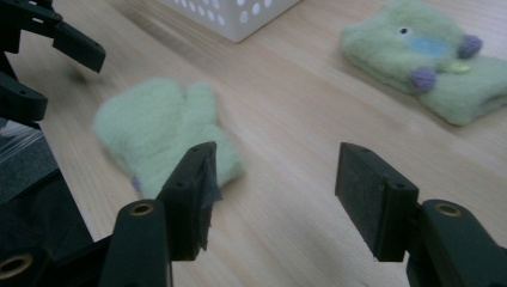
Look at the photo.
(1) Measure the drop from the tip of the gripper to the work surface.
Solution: Around 4.8 centimetres.
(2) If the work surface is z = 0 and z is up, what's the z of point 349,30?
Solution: Around 2.1 centimetres.
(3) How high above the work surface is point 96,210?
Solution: Around 0.0 centimetres.
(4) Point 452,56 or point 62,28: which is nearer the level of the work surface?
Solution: Point 452,56.
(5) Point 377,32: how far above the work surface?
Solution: Around 2.4 centimetres.
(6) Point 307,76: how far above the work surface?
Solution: Around 0.0 centimetres.
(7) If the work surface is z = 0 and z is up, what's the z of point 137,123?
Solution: Around 2.6 centimetres.
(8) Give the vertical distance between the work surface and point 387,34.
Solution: Around 2.3 centimetres.
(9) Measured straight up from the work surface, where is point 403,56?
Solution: Around 2.0 centimetres.
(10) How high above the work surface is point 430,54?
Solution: Around 2.1 centimetres.
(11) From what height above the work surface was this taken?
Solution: Around 14.5 centimetres.
